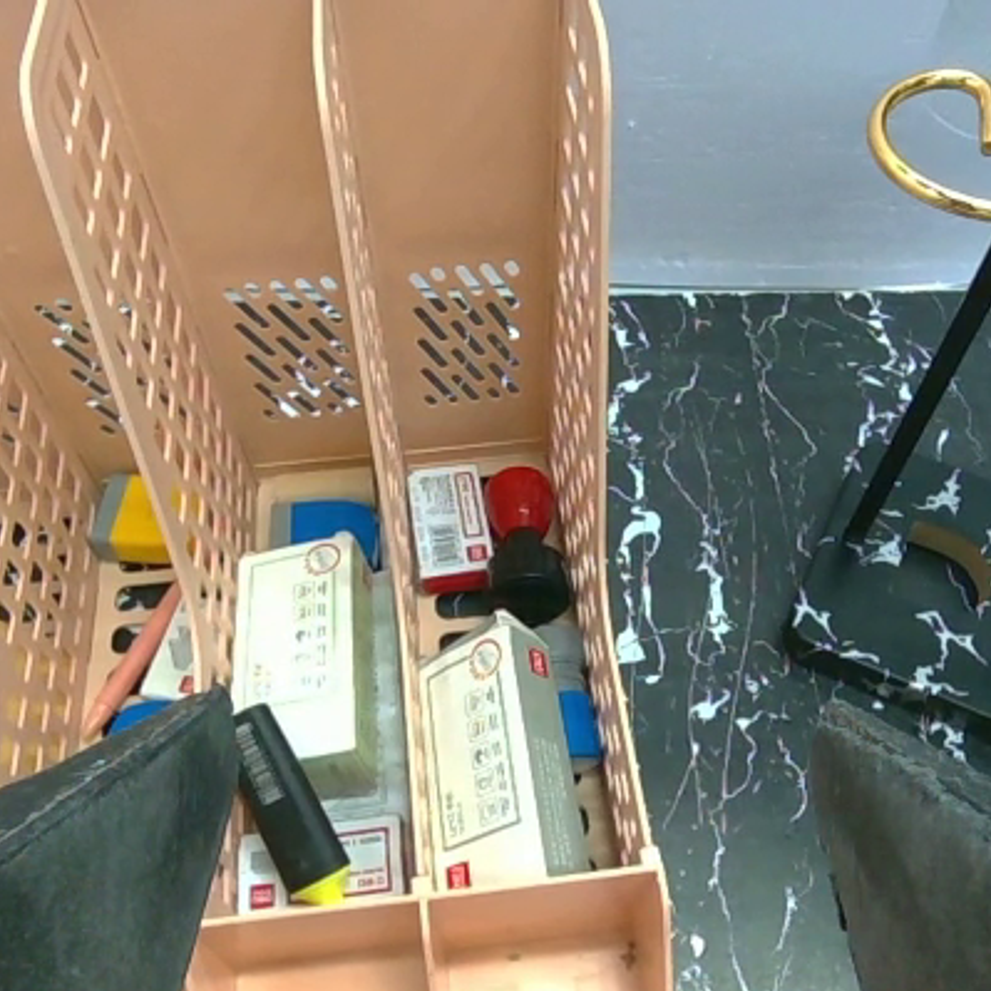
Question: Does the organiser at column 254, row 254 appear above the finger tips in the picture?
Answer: yes

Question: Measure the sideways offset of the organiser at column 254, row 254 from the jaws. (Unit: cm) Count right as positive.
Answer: -11.5

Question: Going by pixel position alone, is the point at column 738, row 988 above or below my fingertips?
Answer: below

